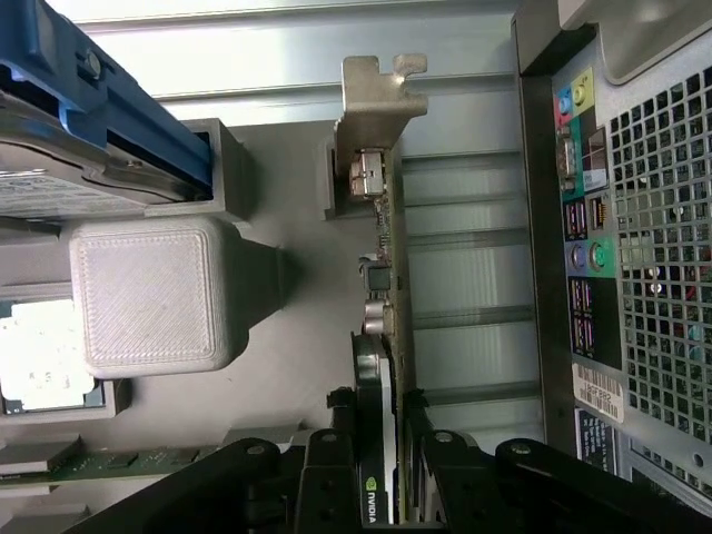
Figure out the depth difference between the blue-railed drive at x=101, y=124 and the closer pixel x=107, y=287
~21 mm.
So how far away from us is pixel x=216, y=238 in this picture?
~78 mm.
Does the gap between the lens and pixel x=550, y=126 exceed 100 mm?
Yes.
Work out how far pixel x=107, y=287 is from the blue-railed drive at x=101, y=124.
~44 mm.
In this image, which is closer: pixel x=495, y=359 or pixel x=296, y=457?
Pixel x=296, y=457.
